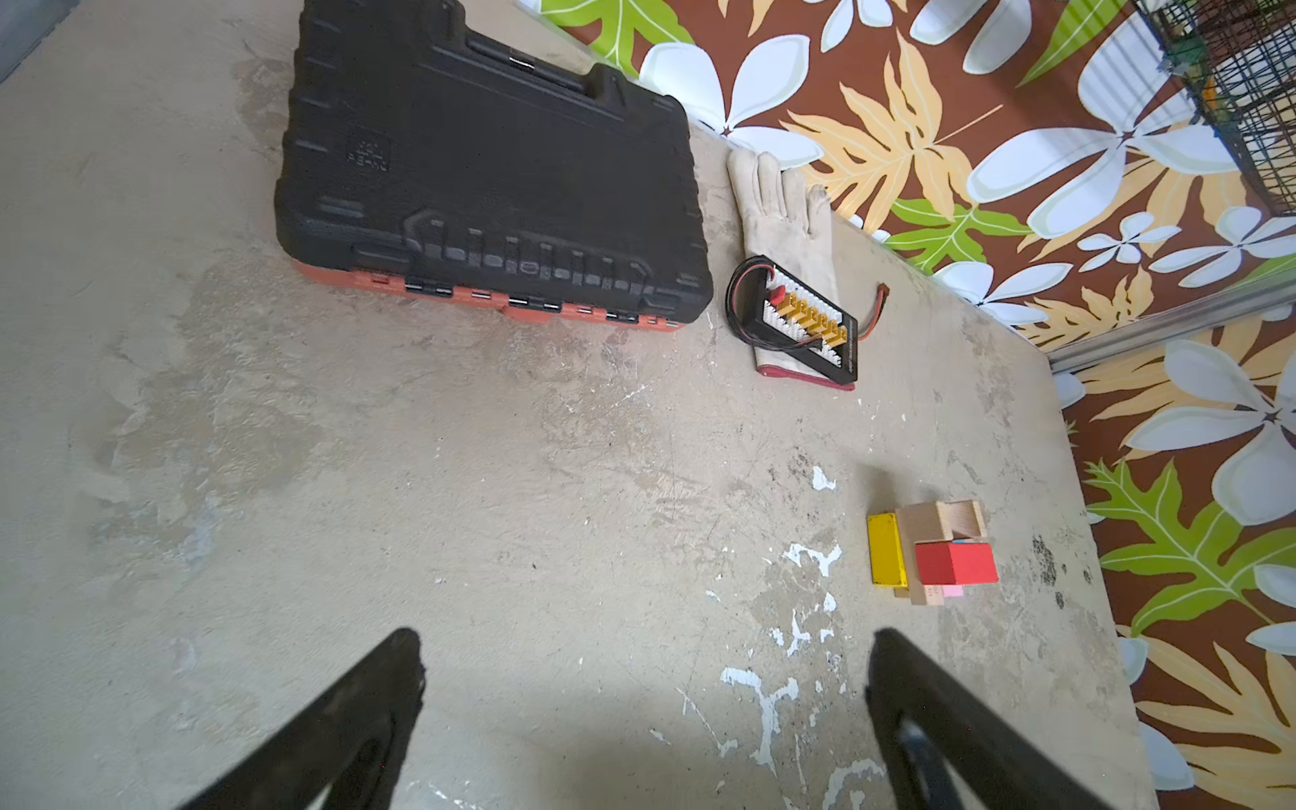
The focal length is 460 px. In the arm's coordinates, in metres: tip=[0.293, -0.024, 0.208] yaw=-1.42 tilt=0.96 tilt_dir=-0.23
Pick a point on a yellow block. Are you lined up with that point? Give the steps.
Yellow block: pixel (884, 530)
Where the gripper would land, going straight down: (474, 627)
Offset right in the picture ≈ 0.344 m
Offset up in the picture ≈ 0.068 m
Picture right, in the arm's axes = (cos(yaw), sin(yaw)) = (cos(-1.42), sin(-1.42)) = (0.150, -0.989)
Picture up, in the arm's axes = (-sin(yaw), cos(yaw)) = (0.989, 0.150)
Move = offset right × picture right + offset up × picture up = 0.344 × (0.150, -0.989) + 0.068 × (0.989, 0.150) = (0.119, -0.330) m
Goal = tip + move = (0.293, -0.024) + (0.119, -0.330) = (0.412, -0.354) m
Distance to move = √(0.119² + (-0.330)²) = 0.351 m
Lined up (within 0.02 m)? 0.351 ≥ 0.02, so no
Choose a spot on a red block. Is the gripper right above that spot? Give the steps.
Red block: pixel (952, 563)
Where the gripper would land, going straight down: (474, 627)
Offset right in the picture ≈ 0.342 m
Offset up in the picture ≈ 0.037 m
Picture right, in the arm's axes = (cos(yaw), sin(yaw)) = (cos(-1.42), sin(-1.42)) = (0.150, -0.989)
Picture up, in the arm's axes = (-sin(yaw), cos(yaw)) = (0.989, 0.150)
Move = offset right × picture right + offset up × picture up = 0.342 × (0.150, -0.989) + 0.037 × (0.989, 0.150) = (0.088, -0.333) m
Goal = tip + move = (0.293, -0.024) + (0.088, -0.333) = (0.381, -0.357) m
Distance to move = √(0.088² + (-0.333)²) = 0.344 m
Lined up (within 0.02 m)? 0.344 ≥ 0.02, so no
